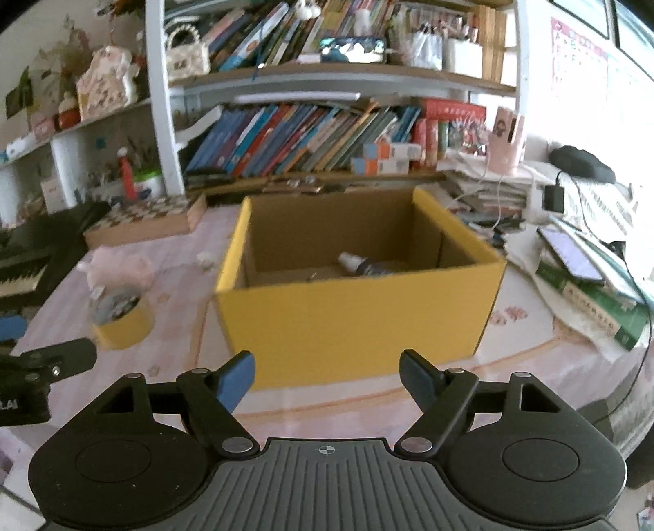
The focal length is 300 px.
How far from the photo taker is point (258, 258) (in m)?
0.424

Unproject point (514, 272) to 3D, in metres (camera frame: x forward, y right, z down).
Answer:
(0.422, 0.295, -0.015)

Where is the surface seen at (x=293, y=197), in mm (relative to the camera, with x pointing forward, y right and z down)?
(382, -46, -110)

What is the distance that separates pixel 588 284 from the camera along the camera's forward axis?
1.072 feet

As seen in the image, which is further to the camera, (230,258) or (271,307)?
(230,258)

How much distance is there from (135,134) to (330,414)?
101.4 cm

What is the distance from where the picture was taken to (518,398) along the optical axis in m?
0.067

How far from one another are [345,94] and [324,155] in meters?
0.173

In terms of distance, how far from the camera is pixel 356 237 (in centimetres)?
42.8

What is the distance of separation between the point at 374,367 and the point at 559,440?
0.228m

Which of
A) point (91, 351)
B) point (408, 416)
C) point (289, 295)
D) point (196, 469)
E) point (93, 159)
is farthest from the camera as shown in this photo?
point (93, 159)

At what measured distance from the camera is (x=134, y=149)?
2.542 feet

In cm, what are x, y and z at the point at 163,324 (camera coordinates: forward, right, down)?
(34.9, -21.4, 5.4)

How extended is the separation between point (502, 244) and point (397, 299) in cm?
37.5

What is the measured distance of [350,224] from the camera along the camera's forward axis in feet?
1.362

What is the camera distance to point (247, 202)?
0.365m

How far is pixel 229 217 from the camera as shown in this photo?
0.630 meters

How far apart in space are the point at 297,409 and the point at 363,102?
74.2 cm

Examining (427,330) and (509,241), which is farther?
(509,241)

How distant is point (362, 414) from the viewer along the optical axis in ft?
0.819

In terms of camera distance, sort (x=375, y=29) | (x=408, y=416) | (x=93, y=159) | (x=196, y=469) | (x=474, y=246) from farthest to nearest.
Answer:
(x=93, y=159) > (x=375, y=29) > (x=474, y=246) > (x=408, y=416) > (x=196, y=469)

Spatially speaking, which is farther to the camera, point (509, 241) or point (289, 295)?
point (509, 241)

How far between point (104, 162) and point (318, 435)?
108.9cm
